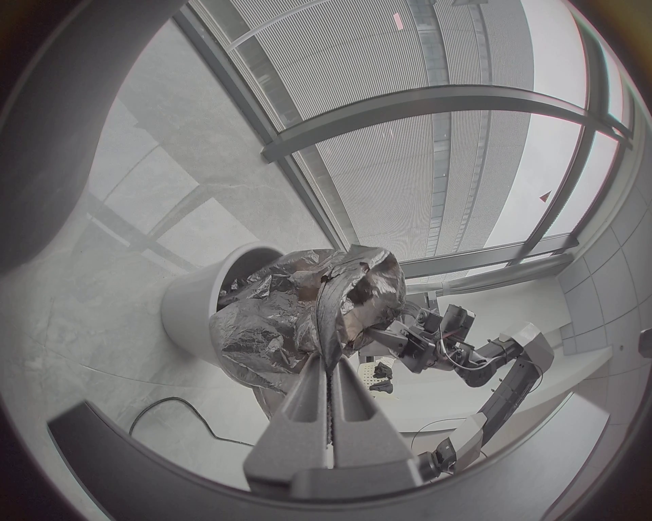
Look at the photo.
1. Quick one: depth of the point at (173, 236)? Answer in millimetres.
The point at (173, 236) sits about 316 mm away.
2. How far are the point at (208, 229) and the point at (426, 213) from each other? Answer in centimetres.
I get 123 cm.
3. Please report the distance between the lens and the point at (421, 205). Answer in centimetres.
The depth is 103 cm.
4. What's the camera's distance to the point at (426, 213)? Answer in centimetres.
About 108 cm.
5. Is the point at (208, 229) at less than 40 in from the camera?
Yes.
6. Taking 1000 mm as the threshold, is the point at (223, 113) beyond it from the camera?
No.
